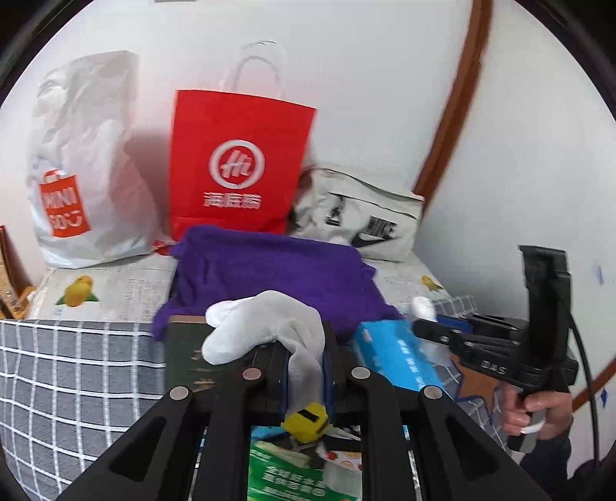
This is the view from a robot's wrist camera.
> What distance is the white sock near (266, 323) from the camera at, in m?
0.100
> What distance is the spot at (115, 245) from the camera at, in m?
0.279
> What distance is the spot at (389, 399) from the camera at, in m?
0.060
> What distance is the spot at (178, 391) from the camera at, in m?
0.062
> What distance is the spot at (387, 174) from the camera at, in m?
0.644
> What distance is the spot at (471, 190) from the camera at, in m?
0.560
